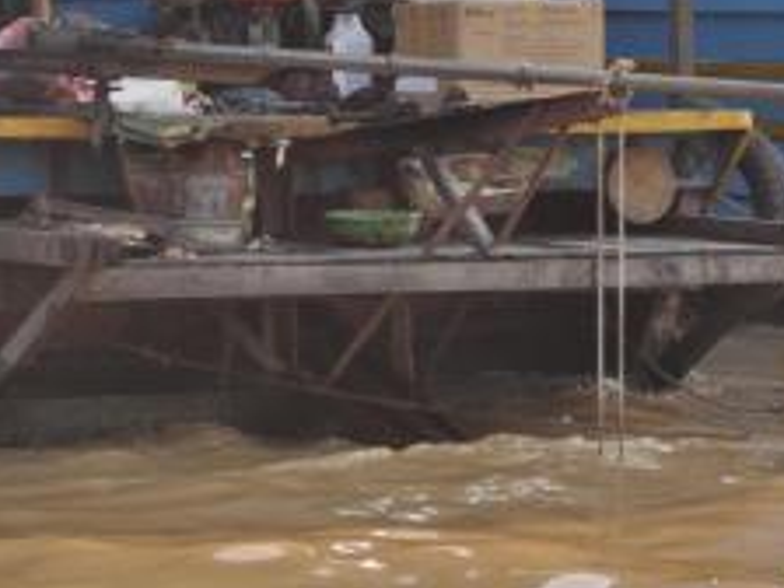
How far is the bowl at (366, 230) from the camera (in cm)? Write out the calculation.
Opposite edges: (323, 226), (420, 226)
Physical size: about 32.3 cm
Size in the image = 420 - 323 = 97 px
Focal length: about 2850 px
Depth = focal length * physical size / size in the image = 2850 * 32.3 / 97 = 949.0 cm
